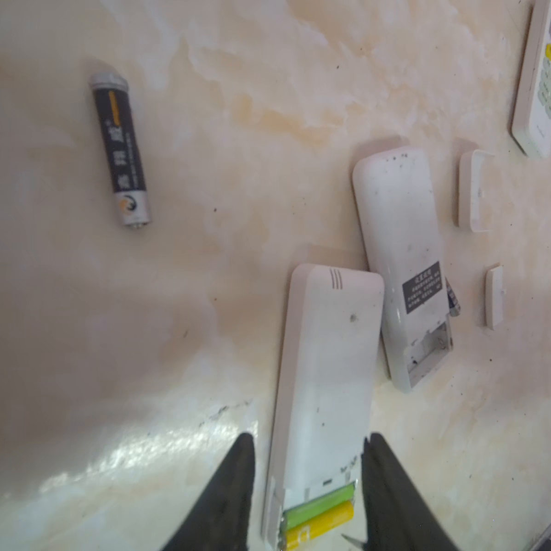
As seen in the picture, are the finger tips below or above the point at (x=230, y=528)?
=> Above
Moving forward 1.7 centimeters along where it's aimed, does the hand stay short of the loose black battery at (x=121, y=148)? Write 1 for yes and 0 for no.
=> 1
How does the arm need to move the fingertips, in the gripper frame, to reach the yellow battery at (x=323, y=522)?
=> Right by 1 centimeter, down by 8 centimeters, forward by 2 centimeters
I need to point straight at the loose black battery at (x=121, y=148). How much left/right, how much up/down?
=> Left by 6 centimeters, up by 8 centimeters
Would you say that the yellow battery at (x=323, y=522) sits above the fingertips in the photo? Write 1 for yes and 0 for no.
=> 0
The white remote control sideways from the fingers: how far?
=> Right by 1 centimeter
